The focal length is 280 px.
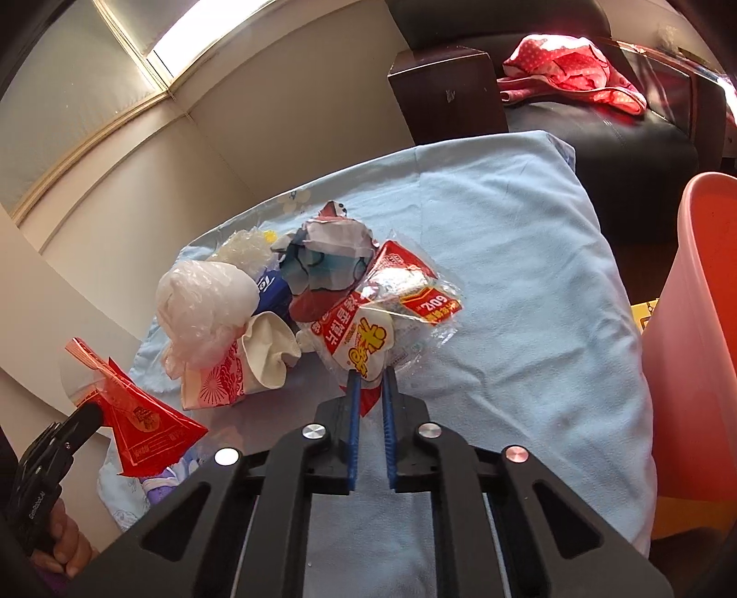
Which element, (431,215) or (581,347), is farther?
(431,215)

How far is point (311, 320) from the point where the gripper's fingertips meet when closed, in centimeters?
4.2

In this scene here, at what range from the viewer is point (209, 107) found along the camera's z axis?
90.9 cm

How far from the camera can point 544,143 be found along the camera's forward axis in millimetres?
184

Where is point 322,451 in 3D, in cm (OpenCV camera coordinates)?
(-1.4, 4.3, 7.4)

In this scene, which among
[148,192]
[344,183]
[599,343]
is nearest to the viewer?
[599,343]

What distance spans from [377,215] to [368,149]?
43.81 inches

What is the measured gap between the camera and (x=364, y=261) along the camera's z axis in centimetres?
13.5

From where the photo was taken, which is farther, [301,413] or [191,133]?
[191,133]

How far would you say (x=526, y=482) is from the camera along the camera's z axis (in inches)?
2.07

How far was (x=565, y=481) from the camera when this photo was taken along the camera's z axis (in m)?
0.077

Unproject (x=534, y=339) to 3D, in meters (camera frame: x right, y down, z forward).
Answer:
(0.082, 0.018, 0.124)

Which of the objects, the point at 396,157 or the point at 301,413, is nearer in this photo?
the point at 301,413

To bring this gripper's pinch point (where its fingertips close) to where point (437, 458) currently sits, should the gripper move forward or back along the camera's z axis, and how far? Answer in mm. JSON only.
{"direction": "back", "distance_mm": 61}

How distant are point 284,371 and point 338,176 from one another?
221 mm

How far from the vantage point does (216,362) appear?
144 millimetres

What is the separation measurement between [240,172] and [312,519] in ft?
4.905

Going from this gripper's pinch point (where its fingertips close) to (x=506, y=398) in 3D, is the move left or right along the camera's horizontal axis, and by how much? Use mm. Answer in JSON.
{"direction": "right", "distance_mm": 62}

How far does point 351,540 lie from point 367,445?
0.171 feet

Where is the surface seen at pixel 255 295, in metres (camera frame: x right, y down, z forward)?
(-0.068, -0.005, 0.160)

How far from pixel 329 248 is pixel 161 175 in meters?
1.204

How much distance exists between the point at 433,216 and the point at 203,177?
127.4 cm

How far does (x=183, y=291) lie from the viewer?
0.402 feet

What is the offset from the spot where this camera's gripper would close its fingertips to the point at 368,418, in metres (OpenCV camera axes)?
(-0.002, 0.024, 0.010)

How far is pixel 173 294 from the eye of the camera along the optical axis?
0.123 metres

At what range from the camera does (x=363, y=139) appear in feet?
3.661

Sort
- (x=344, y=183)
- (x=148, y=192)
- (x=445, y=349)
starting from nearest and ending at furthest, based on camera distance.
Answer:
1. (x=445, y=349)
2. (x=344, y=183)
3. (x=148, y=192)
